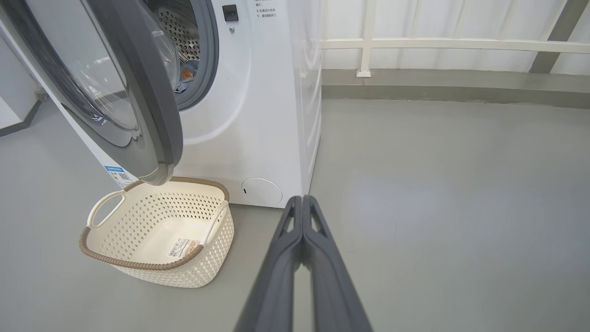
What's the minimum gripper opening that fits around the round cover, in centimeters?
10.3 cm
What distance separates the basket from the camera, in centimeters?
37.2 cm
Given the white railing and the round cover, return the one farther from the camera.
the white railing
